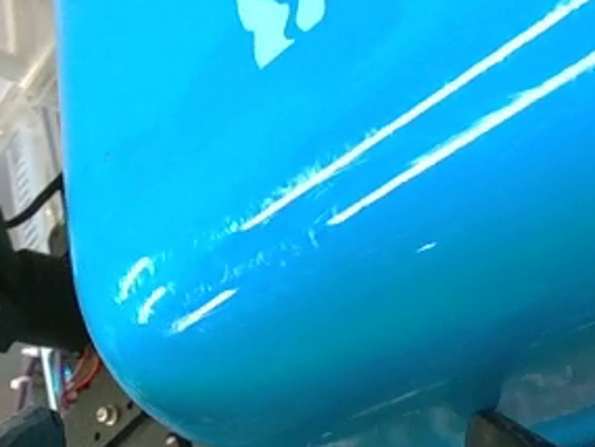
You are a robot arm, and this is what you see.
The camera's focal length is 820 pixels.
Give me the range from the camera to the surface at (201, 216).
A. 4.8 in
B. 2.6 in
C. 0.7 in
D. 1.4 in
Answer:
A
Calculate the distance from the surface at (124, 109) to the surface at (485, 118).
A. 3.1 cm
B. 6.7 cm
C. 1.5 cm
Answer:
B
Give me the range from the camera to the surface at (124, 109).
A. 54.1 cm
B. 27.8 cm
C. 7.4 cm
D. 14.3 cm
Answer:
D
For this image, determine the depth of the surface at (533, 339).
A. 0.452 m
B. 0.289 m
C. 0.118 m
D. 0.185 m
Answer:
C
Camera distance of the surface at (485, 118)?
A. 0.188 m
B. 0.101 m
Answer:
B
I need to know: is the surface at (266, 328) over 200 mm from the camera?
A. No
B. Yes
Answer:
A
